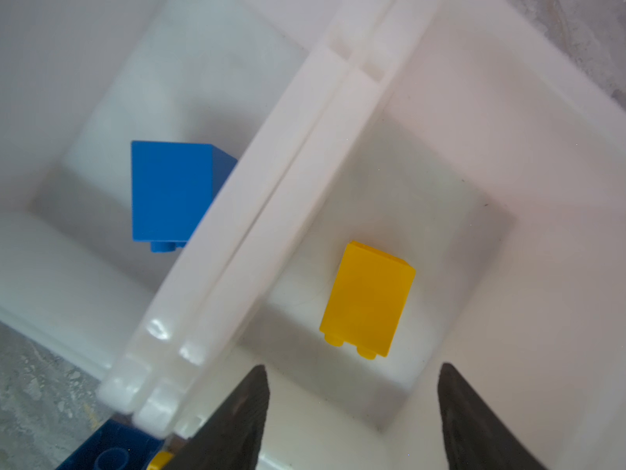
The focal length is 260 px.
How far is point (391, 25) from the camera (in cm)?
6.9
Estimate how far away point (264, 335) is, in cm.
14.4
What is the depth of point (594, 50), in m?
0.160
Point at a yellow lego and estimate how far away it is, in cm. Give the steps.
Position in the image: (373, 278)
Edge pixels: (351, 344), (383, 252)
Size in pixels = √((383 − 351)² + (344 − 252)²) = 97 px
Real size ≈ 4.0 cm
Distance from the camera = focal length × real size / size in pixels = 260 × 4.0 / 97 = 10.7 cm
